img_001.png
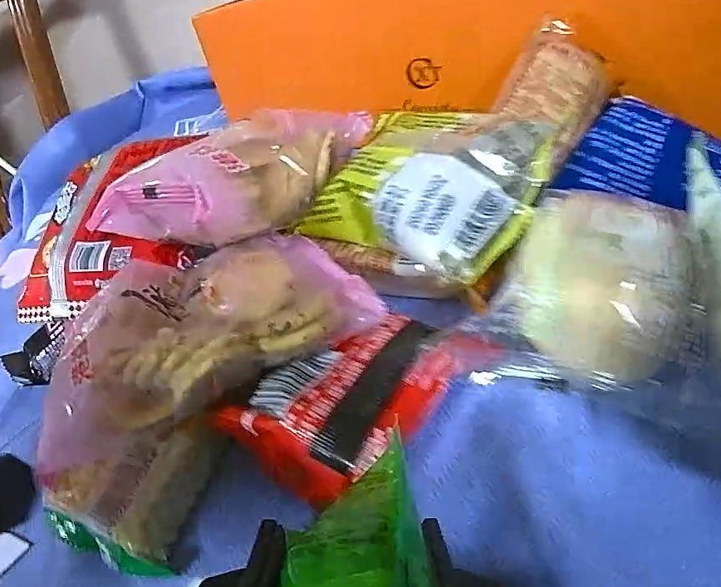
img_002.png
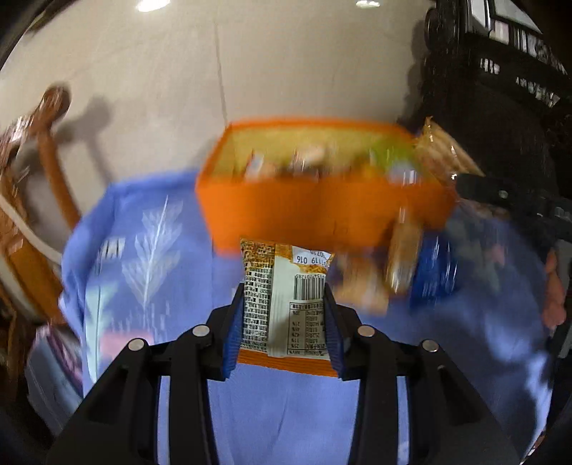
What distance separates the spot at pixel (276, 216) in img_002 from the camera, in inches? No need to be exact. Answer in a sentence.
The range from the camera to the spot at pixel (276, 216) in img_002 is 9 in.

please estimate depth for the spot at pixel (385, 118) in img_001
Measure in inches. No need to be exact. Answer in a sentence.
The image puts the spot at pixel (385, 118) in img_001 at a depth of 8 in.

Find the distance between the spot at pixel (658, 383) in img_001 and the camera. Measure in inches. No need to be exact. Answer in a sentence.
The camera sees the spot at pixel (658, 383) in img_001 at a depth of 5 in.

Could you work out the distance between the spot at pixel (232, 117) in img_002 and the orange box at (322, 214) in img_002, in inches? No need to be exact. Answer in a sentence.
Measured in 3D, the distance from the spot at pixel (232, 117) in img_002 to the orange box at (322, 214) in img_002 is 12 in.

